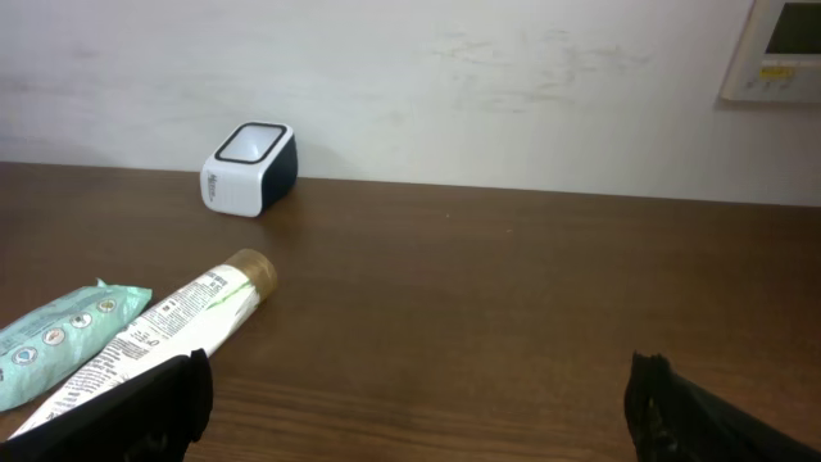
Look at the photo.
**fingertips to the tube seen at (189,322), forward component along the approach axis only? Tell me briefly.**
17.7 centimeters.

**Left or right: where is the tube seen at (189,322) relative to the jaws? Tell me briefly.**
Left, no doubt.

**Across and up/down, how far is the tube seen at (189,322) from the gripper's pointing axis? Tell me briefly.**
It's 16.2 centimeters left and 11.8 centimeters down.

